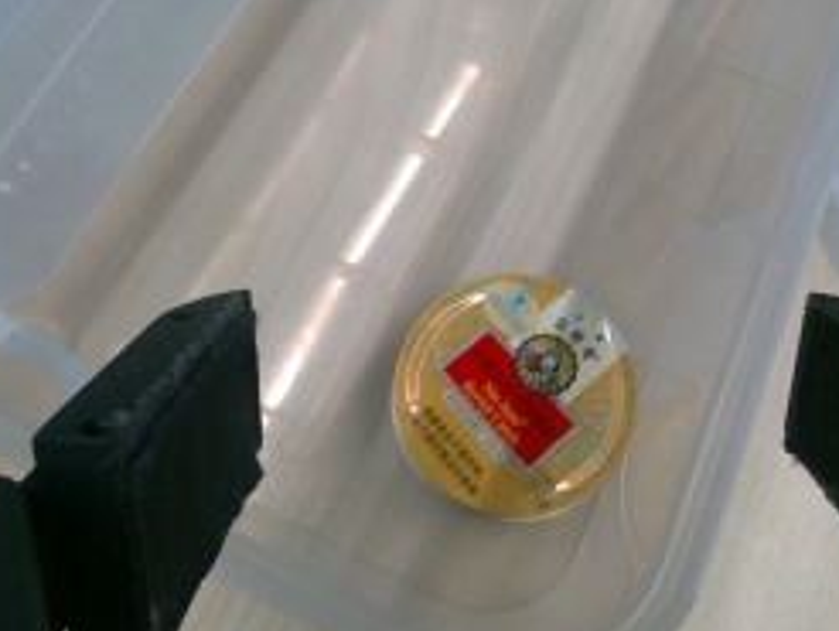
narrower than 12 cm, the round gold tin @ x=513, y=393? Yes.
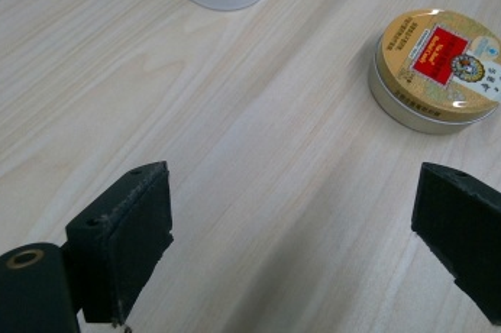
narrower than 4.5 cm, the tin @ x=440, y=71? No.
